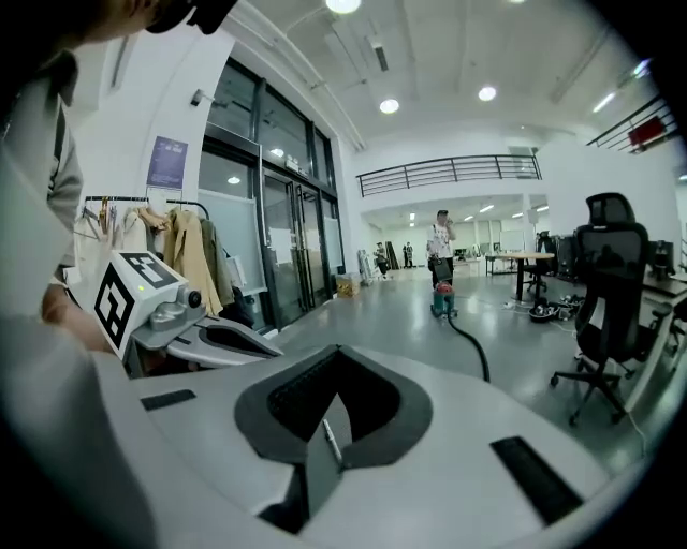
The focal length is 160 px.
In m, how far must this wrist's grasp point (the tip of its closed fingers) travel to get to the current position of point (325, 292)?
3.58

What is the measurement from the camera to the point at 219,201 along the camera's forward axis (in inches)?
63.15

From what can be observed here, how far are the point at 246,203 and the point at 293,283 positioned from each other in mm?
1459

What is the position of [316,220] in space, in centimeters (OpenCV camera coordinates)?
(-50.2, -104.6, 348.1)

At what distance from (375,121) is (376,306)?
5.74 metres

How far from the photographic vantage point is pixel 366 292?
13.661ft

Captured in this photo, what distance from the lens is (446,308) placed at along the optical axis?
6.899ft

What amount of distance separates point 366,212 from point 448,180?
295.6 cm

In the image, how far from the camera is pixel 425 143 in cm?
433.0

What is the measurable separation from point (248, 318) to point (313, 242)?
235.8 centimetres

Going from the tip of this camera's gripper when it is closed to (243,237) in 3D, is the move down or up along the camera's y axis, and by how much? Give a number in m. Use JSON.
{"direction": "up", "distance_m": 0.443}

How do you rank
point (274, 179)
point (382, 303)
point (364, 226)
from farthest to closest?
point (364, 226) → point (382, 303) → point (274, 179)

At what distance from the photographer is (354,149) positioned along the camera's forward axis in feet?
17.53

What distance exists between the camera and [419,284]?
4338 mm

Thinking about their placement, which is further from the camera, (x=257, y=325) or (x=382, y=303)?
(x=382, y=303)

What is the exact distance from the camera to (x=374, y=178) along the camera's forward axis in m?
5.19

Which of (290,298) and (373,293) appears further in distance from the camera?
(373,293)

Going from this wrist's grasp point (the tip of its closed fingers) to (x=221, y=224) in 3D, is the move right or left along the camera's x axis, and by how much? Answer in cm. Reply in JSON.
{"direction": "left", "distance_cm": 137.0}

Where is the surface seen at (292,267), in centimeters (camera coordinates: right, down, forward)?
(-79.3, -0.2, 271.4)

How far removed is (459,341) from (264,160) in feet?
11.58

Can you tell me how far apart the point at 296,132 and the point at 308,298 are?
12.447ft

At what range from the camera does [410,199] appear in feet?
15.54

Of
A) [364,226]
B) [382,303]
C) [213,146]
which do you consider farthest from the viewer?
[364,226]

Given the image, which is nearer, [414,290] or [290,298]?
[290,298]

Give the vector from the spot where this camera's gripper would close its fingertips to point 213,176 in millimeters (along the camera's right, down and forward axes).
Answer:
(-1515, -1160, 1408)

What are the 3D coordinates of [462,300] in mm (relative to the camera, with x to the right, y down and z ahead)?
(2270, 612, 2537)

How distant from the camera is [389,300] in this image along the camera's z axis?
10.728 feet
